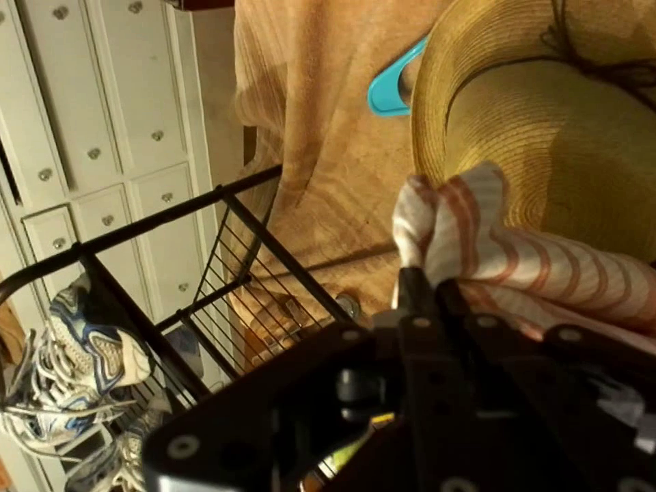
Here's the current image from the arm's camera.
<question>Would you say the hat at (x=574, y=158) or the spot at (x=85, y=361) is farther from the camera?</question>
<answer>spot at (x=85, y=361)</answer>
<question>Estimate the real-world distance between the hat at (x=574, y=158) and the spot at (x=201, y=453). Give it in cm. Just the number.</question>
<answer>32.2</answer>
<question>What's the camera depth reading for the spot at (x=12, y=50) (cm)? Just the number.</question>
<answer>133.7</answer>
